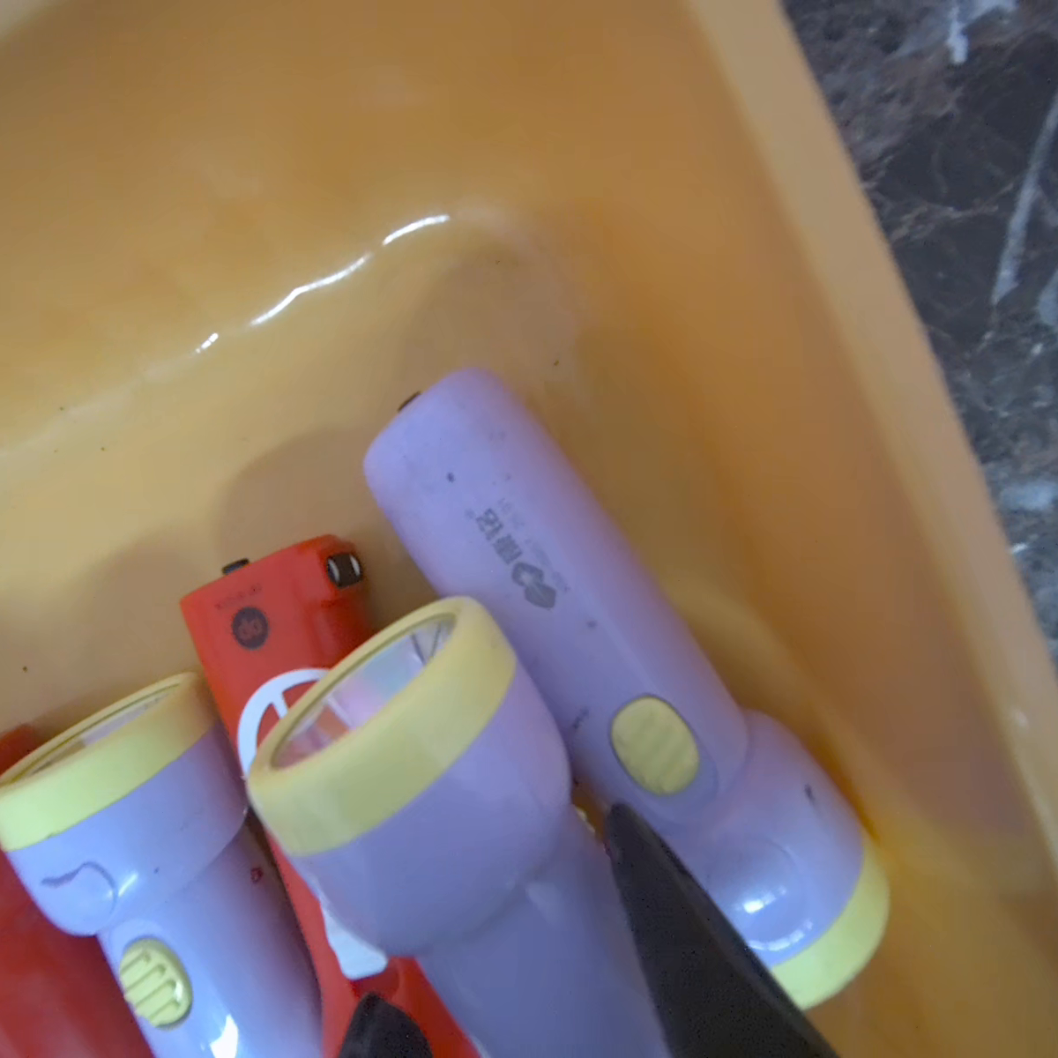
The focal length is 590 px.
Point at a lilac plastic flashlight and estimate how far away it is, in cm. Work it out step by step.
Pixel: (505, 531)
Opposite edges: (403, 409), (860, 969)
Span in the image = √((860 - 403)² + (969 - 409)²) = 723 px
Actual span ≈ 11.9 cm
Distance from the camera = focal length × actual span / span in the image = 590 × 11.9 / 723 = 9.7 cm
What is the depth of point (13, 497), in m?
0.138
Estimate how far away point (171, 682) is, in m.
0.129
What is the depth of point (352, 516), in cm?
13.4
